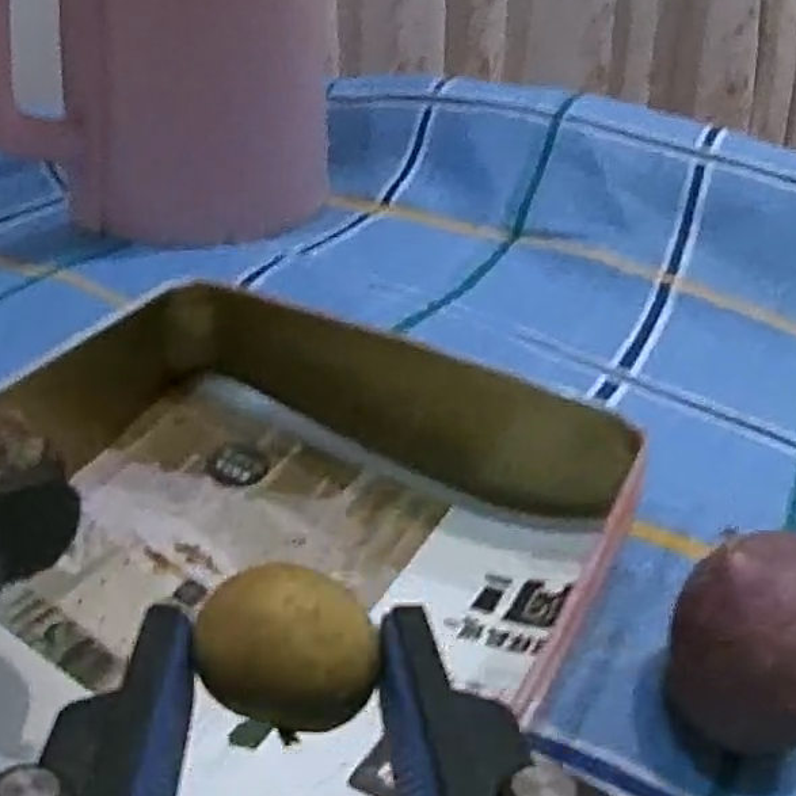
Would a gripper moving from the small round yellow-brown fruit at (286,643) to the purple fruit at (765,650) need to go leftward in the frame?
No.

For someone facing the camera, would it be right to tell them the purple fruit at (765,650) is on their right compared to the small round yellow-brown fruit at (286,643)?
No.

